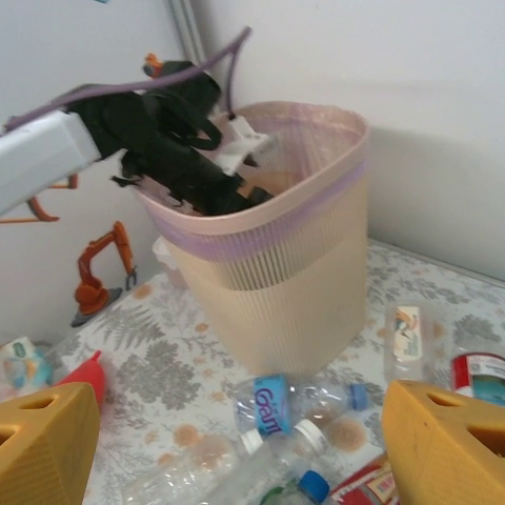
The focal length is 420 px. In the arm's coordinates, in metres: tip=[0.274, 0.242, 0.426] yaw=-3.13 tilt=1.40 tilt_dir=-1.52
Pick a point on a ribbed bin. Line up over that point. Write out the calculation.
Ribbed bin: pixel (273, 270)
Spot straight below the gripper: below the image
Offset right in the image ≈ -0.009 m
Offset up in the image ≈ 0.281 m
Image right, in the arm's axes = (cos(yaw), sin(yaw)) = (cos(-3.13), sin(-3.13)) = (-1.000, -0.012)
Image up, in the arm's axes = (-sin(yaw), cos(yaw)) = (0.012, -1.000)
Move = offset right * image right + offset up * image up = -0.009 * (-1.000, -0.012) + 0.281 * (0.012, -1.000) = (0.012, -0.281) m
Target = tip + move = (0.274, 0.242) + (0.012, -0.281) = (0.286, -0.039) m
Length of the move = sqrt(0.012^2 + (-0.281)^2) = 0.281 m
Lined up before the move (within 0.02 m)? 0.281 >= 0.02, so no
